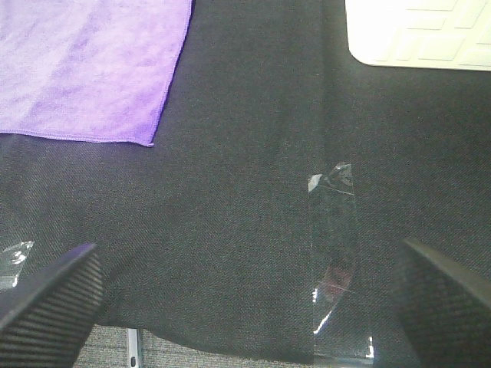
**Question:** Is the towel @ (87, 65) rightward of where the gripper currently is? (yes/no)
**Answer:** no

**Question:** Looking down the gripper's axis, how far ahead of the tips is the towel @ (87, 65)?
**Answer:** 381 millimeters

